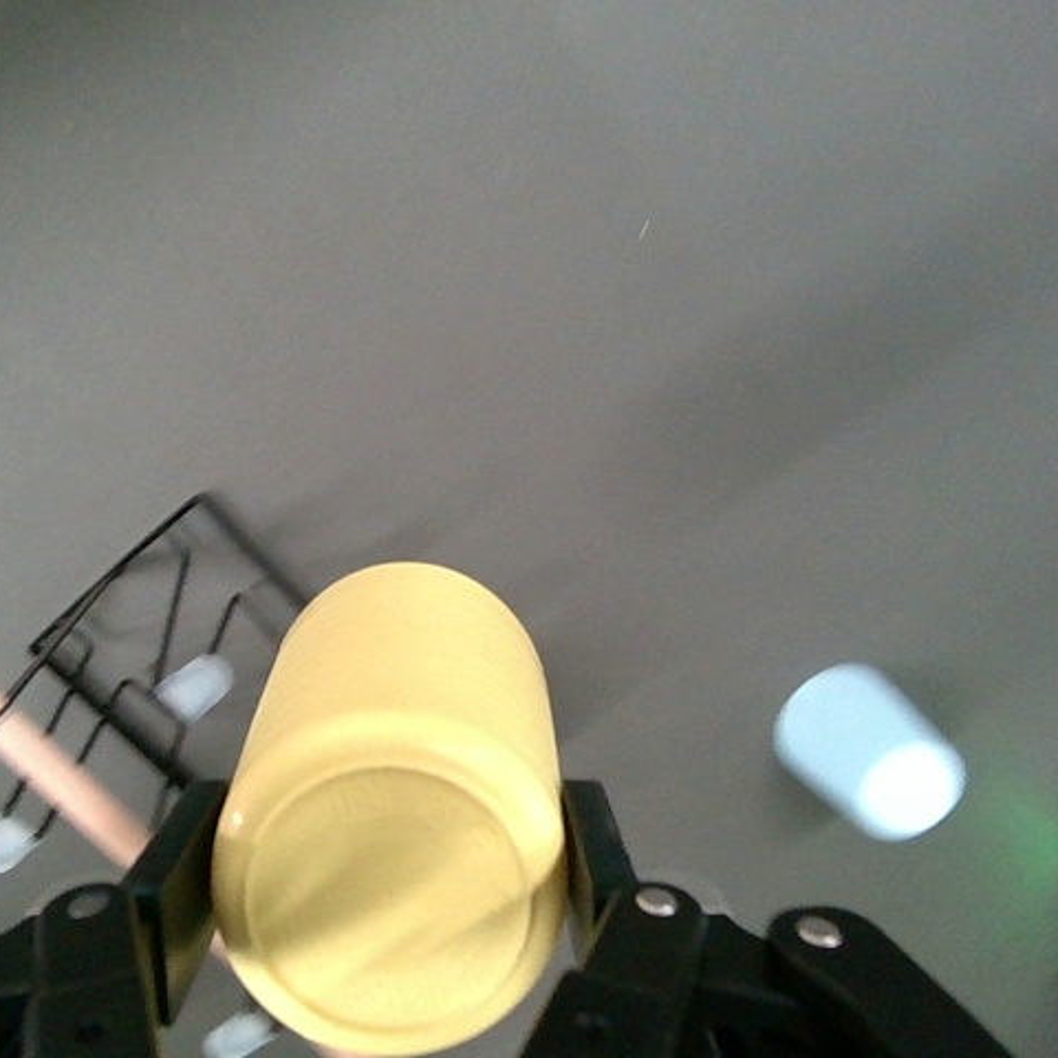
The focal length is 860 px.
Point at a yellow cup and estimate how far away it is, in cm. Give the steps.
Position in the image: (391, 849)
Edges: (225, 810), (558, 810)
Size in pixels = 558 - 225 = 333 px
Actual size ≈ 5.2 cm
Depth = focal length · actual size / size in pixels = 860 · 5.2 / 333 = 13.4 cm
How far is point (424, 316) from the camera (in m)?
0.453
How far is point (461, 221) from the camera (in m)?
0.442
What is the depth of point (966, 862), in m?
0.584
